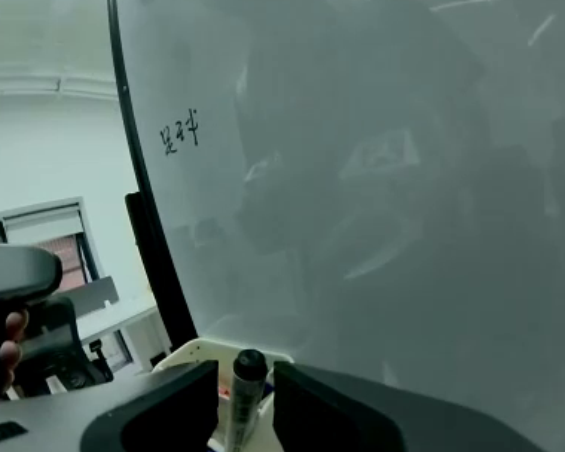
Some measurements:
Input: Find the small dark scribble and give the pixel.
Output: <182, 133>
